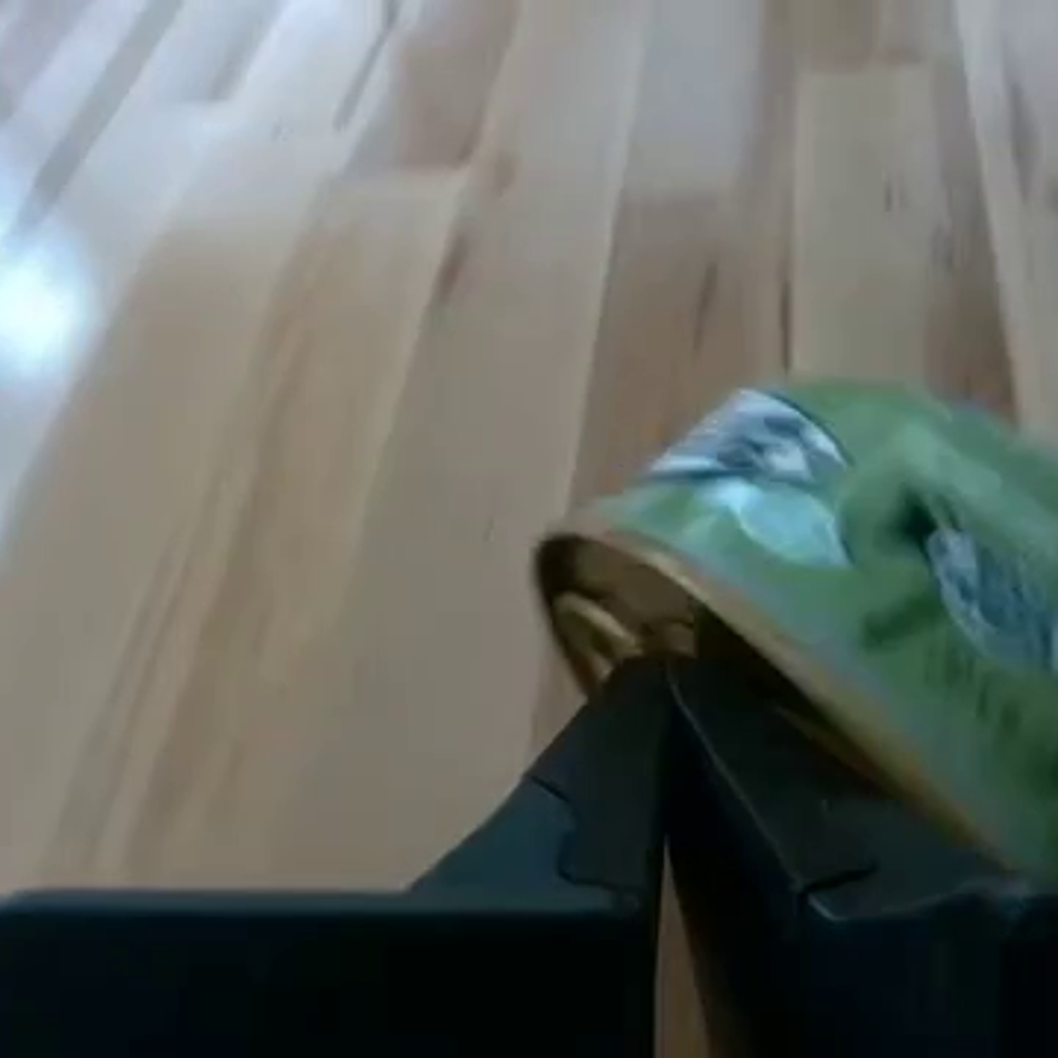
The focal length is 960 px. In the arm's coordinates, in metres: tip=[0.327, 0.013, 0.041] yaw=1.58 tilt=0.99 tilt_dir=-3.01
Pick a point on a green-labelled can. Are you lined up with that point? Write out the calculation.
Green-labelled can: pixel (959, 615)
Spot straight below the gripper: (669, 703)
Error right in the picture ≈ 0.026 m
Error up in the picture ≈ -0.009 m (measured parallel to the ground, though from here the point appears above the landing spot)
Picture right, in the arm's axes = (cos(yaw), sin(yaw)) = (cos(1.58), sin(1.58)) = (-0.009, 1.000)
Picture up, in the arm's axes = (-sin(yaw), cos(yaw)) = (-1.000, -0.009)
Move = error right × picture right + error up × picture up = 0.026 × (-0.009, 1.000) + (-0.009) × (-1.000, -0.009) = (0.009, 0.026) m
New position = tip + move = (0.327, 0.013) + (0.009, 0.026) = (0.336, 0.039) m
Length of the move = √(0.009² + 0.026²) = 0.028 m
Lined up (within 0.02 m)? 0.028 ≥ 0.02, so no
